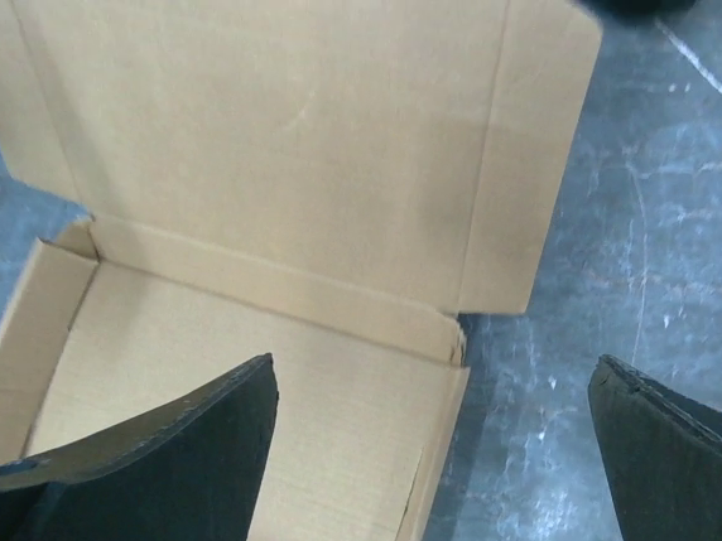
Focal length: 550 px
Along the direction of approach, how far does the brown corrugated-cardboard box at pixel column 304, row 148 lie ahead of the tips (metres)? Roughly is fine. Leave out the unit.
0.09
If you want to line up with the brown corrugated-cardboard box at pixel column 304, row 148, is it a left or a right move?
left
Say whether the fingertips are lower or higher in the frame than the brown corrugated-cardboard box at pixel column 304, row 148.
lower
